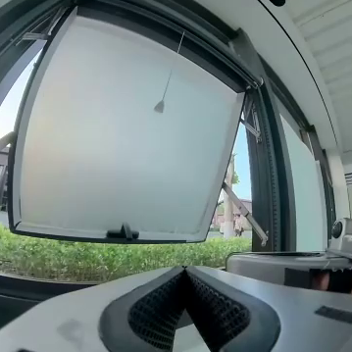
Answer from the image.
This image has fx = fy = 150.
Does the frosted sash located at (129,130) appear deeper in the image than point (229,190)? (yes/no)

No.

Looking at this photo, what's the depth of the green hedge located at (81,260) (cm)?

86.4

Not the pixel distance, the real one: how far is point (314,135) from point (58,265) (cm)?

314.0

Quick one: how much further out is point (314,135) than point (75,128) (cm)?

118.6

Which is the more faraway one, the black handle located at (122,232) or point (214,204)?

point (214,204)

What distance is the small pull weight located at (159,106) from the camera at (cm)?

52.1

